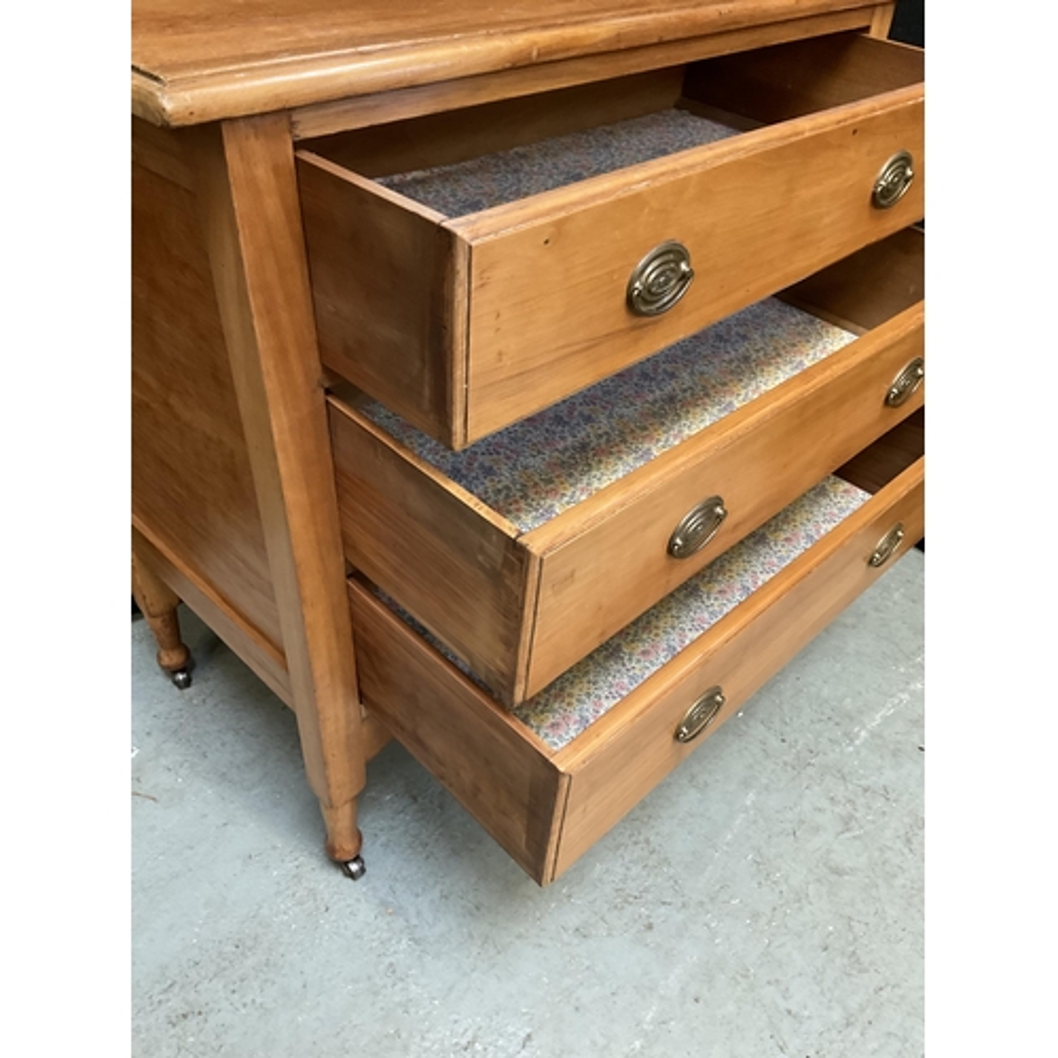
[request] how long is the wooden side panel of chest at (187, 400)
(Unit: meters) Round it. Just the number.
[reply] 0.6
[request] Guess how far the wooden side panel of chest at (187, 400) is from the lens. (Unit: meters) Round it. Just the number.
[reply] 1.5
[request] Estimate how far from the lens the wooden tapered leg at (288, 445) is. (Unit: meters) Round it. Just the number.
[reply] 1.4
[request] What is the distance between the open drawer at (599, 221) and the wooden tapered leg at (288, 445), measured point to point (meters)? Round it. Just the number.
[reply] 0.4
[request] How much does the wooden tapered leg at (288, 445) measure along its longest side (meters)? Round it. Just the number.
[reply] 0.8
